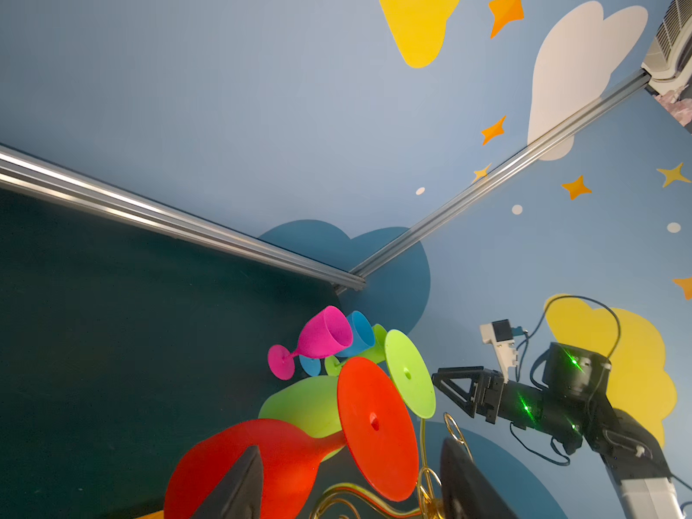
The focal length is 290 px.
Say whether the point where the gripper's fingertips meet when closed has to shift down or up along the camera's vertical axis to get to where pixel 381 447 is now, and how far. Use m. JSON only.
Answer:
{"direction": "down", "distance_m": 0.037}

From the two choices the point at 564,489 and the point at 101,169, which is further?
the point at 564,489

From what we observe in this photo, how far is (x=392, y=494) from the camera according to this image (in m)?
0.138

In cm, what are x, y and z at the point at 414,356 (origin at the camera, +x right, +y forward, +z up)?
(6.5, 26.5, -8.6)

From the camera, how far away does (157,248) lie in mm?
516

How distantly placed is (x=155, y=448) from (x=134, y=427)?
0.037 meters

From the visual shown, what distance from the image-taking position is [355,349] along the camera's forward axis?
607mm

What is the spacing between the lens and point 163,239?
537 mm

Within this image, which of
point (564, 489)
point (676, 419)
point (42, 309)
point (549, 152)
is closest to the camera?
point (42, 309)

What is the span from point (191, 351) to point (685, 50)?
9.409 feet

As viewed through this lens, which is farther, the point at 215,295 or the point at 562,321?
the point at 562,321

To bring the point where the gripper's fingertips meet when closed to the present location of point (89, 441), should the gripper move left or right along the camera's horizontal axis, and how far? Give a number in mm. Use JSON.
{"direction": "left", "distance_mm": 286}

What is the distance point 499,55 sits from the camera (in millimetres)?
516

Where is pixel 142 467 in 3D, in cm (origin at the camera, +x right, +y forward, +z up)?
(-24.5, 33.4, -23.4)

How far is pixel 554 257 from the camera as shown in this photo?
733 mm

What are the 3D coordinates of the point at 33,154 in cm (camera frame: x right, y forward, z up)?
(-37.7, 37.3, 11.7)

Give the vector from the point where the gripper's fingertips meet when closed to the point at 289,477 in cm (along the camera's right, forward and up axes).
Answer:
(-3.6, 8.3, -6.7)

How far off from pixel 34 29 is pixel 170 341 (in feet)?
1.147

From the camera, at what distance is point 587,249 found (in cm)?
70.2

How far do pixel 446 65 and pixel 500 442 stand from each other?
0.799 meters

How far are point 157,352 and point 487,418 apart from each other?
19.49 inches

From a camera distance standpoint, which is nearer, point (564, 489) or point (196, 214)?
point (196, 214)

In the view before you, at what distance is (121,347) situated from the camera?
38.8 cm

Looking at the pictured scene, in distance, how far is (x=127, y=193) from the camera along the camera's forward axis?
434mm

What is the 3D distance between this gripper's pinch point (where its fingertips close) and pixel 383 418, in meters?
0.086

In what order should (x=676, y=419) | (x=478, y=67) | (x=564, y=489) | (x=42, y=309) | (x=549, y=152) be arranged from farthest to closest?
(x=549, y=152), (x=564, y=489), (x=676, y=419), (x=478, y=67), (x=42, y=309)

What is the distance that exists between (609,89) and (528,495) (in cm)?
92.4
